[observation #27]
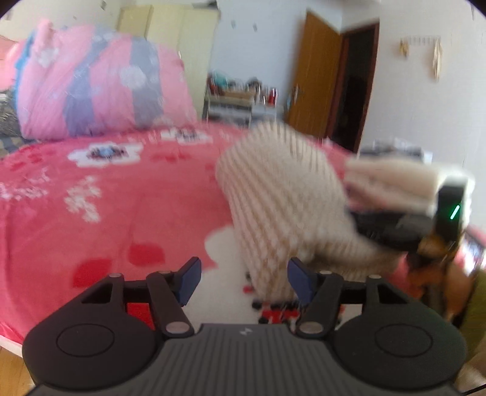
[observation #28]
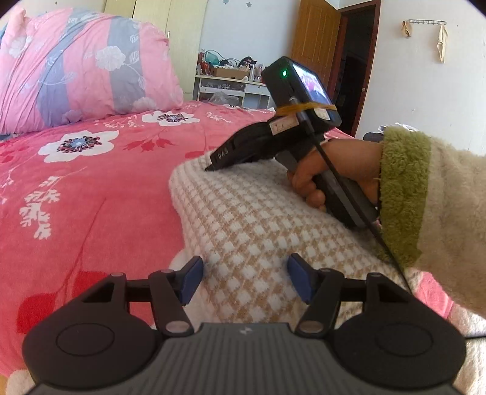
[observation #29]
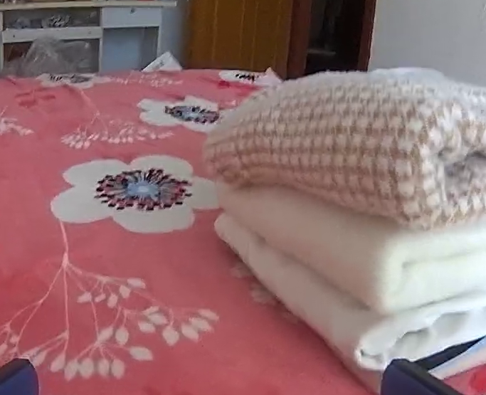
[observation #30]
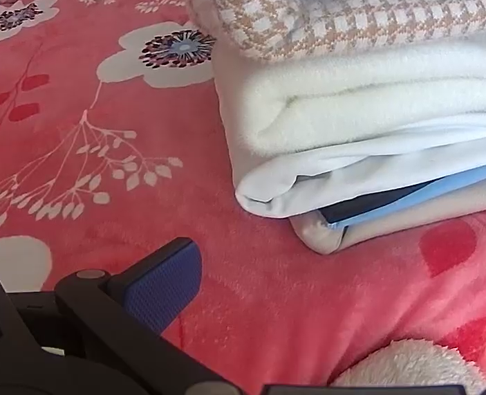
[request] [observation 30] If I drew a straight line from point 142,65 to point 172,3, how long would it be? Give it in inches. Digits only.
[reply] 10.4
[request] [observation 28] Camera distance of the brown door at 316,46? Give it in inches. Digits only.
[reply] 81.6
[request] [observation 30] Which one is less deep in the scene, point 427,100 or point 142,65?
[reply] point 427,100
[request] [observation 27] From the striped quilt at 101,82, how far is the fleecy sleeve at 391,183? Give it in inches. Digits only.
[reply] 38.5
